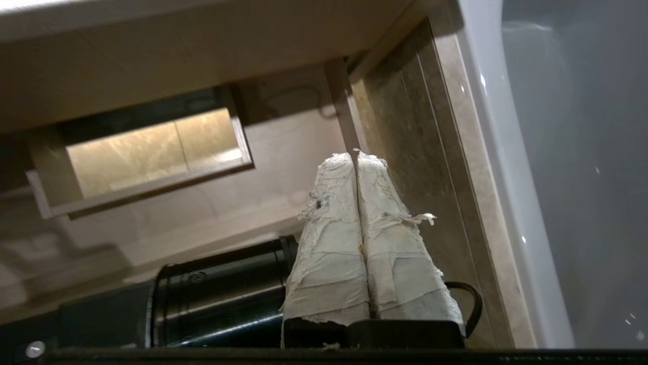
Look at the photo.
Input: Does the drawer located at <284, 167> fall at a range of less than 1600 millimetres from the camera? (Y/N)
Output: Y
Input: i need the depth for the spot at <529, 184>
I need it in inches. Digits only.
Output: 23.1
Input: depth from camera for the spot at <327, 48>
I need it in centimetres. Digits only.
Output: 56.9
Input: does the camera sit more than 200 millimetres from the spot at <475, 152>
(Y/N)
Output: Y
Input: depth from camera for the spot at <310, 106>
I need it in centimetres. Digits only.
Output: 84.2
